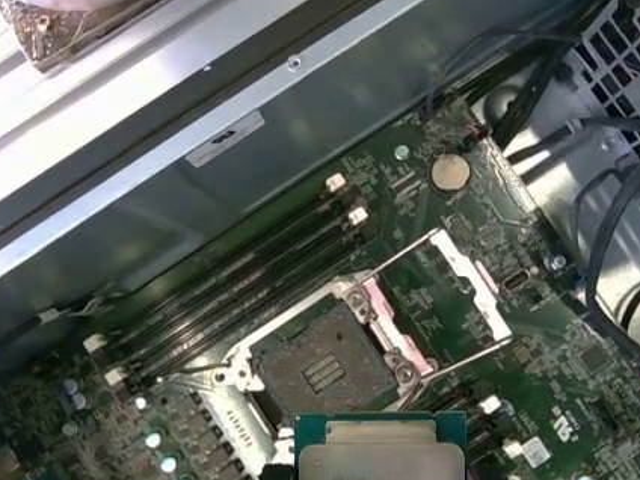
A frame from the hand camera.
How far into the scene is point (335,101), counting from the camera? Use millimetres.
Roughly 242 mm from the viewpoint.
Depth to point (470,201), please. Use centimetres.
It's 31.6 cm away.
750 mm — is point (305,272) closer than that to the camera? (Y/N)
Y
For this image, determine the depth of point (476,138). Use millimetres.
That's 307 mm.
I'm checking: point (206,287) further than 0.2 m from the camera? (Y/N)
Y
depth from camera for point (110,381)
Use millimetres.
300 mm from the camera.
